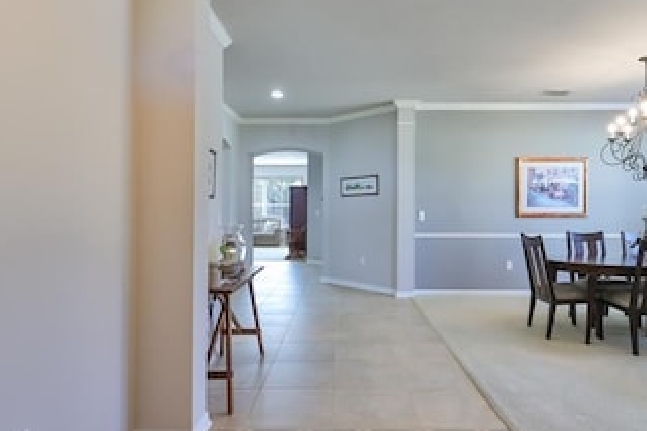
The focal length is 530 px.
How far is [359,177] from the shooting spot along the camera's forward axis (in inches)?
309

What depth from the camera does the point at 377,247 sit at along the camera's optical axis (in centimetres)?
761

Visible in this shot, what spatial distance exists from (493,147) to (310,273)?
3.86m

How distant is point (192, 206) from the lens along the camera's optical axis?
261 centimetres

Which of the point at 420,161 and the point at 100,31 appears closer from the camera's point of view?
the point at 100,31

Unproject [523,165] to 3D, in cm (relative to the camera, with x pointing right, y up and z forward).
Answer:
(280, 73, 737)

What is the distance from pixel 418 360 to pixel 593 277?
1.96 m

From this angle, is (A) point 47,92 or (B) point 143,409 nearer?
(A) point 47,92

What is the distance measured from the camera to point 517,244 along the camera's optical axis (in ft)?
24.5

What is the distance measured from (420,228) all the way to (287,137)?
268 cm

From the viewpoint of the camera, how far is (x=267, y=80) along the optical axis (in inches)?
228

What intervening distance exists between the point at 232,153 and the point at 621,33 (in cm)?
574

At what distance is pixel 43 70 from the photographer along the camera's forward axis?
173 centimetres

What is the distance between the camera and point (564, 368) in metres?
4.16

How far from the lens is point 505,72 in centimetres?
553

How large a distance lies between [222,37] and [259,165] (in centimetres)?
1023

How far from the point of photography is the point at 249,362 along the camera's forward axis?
430cm

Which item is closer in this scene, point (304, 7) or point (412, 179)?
point (304, 7)

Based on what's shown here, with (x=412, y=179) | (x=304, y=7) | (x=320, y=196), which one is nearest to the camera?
(x=304, y=7)

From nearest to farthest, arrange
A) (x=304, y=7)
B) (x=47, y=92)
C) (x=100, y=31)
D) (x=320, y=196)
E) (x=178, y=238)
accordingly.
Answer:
(x=47, y=92) < (x=100, y=31) < (x=178, y=238) < (x=304, y=7) < (x=320, y=196)

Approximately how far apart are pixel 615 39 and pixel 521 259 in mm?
3762

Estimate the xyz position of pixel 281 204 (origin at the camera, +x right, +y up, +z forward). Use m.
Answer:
(-1.20, 0.39, 14.92)

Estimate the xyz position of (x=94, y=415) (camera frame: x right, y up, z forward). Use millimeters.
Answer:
(-966, -828, 2293)
